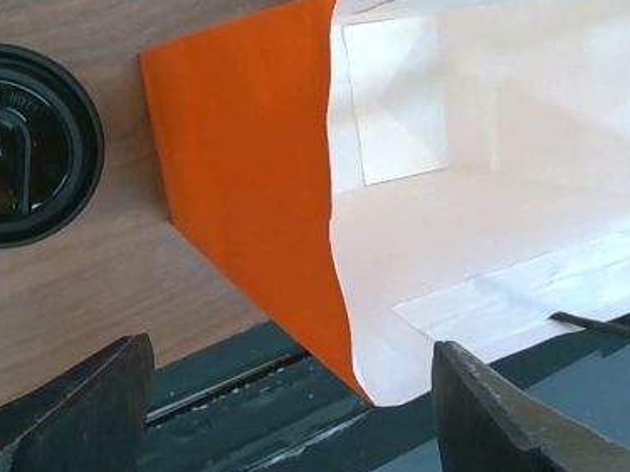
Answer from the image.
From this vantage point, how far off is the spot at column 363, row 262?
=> 0.307m
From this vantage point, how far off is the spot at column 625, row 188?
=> 0.320m
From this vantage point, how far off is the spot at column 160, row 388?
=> 0.435m
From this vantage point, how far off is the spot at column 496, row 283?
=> 0.249m
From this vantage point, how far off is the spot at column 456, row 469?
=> 0.115m
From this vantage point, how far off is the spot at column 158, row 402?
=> 0.436m
